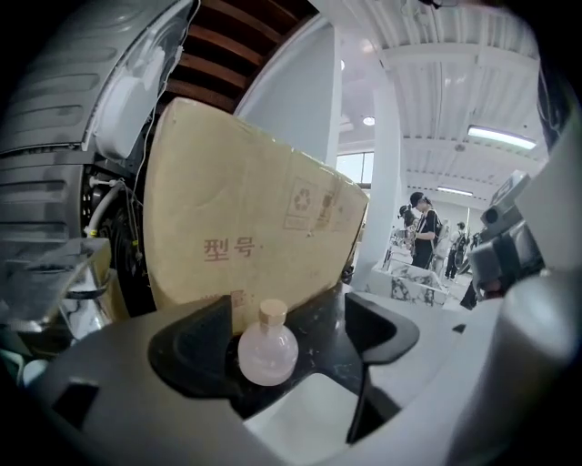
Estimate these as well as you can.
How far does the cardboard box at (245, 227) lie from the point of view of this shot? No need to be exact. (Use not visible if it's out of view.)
15 cm
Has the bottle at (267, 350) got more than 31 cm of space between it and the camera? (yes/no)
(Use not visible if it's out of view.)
No
